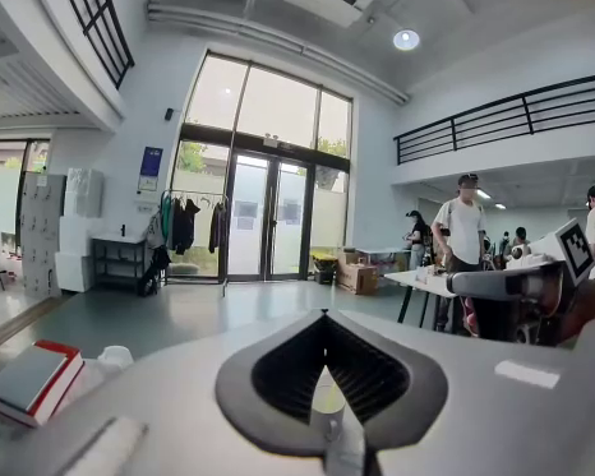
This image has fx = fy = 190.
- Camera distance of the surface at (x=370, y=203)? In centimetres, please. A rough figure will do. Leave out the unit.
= 406
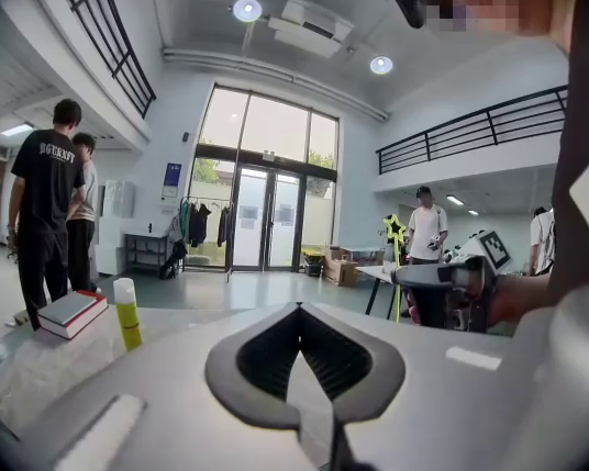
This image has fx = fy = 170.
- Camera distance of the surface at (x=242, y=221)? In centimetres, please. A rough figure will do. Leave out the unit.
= 350
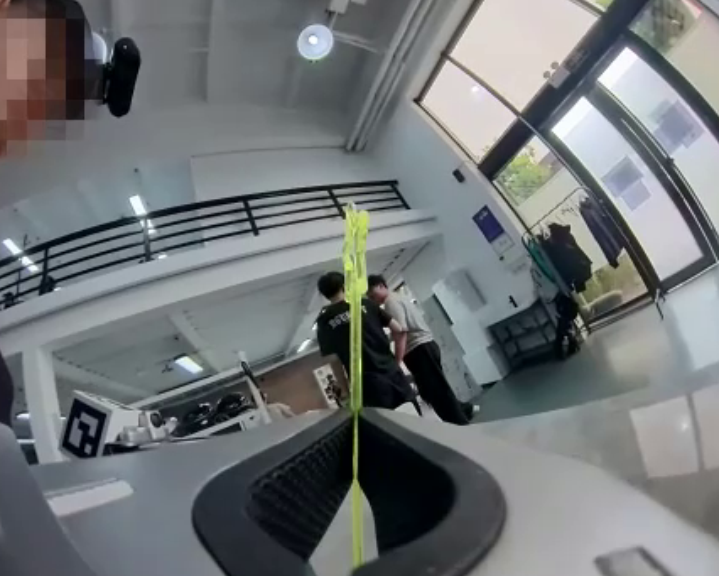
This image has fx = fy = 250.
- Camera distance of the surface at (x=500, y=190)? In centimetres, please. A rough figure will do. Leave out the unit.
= 316
